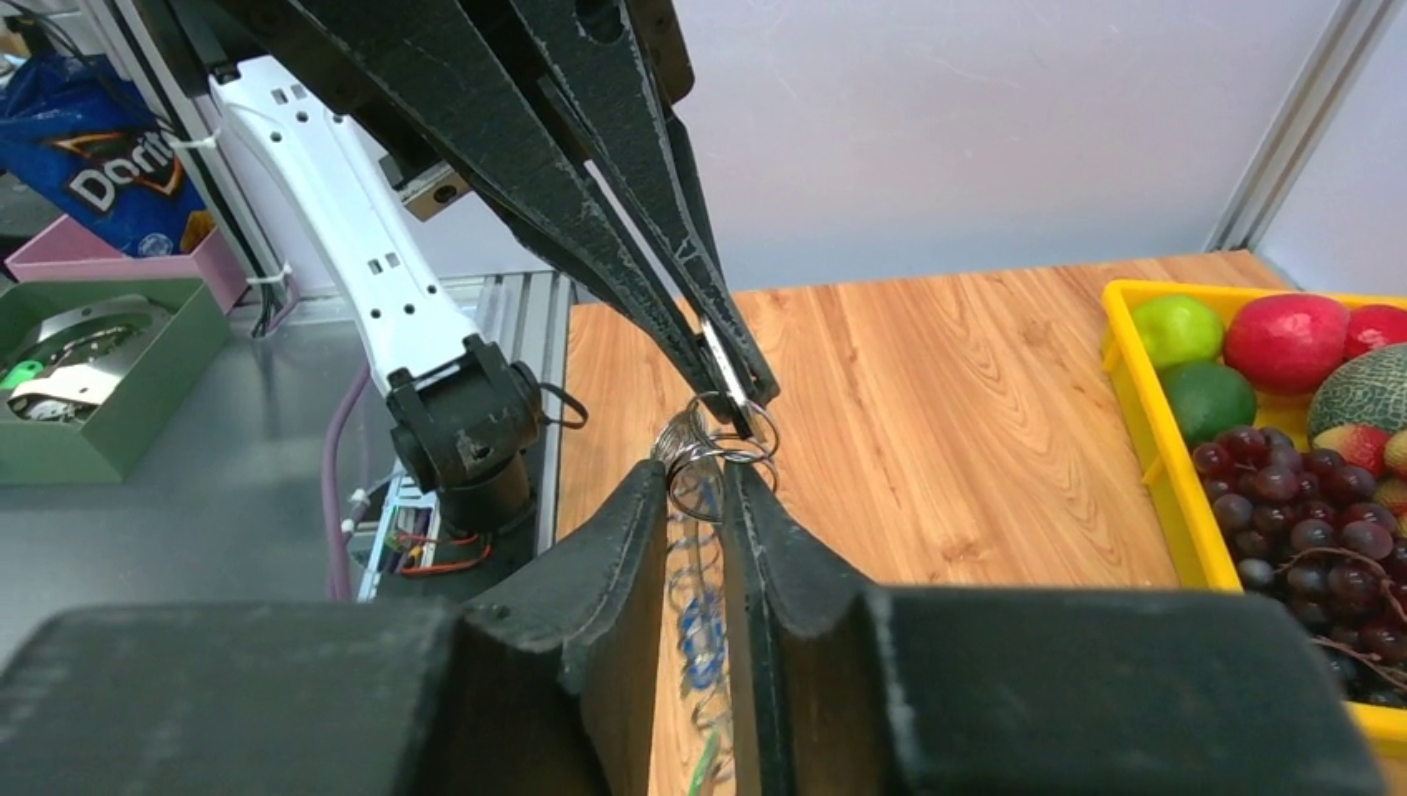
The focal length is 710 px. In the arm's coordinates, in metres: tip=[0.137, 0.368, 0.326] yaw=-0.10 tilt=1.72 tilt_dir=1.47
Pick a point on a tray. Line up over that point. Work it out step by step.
Tray: pixel (1198, 554)
Where the gripper would land: below the picture
Gap right in the picture ≈ 0.300 m
Gap up in the picture ≈ 0.153 m
Picture right, in the arm's axes = (cos(yaw), sin(yaw)) = (cos(-0.10), sin(-0.10)) = (0.995, -0.100)
Picture up, in the arm's axes = (-sin(yaw), cos(yaw)) = (0.100, 0.995)
Move = gap right * picture right + gap up * picture up = 0.300 * (0.995, -0.100) + 0.153 * (0.100, 0.995) = (0.314, 0.122) m
New position = tip + move = (0.137, 0.368) + (0.314, 0.122) = (0.451, 0.490) m
Distance to move = sqrt(0.314^2 + 0.122^2) = 0.337 m
Lined up before moving (within 0.02 m)? 0.337 >= 0.02, so no
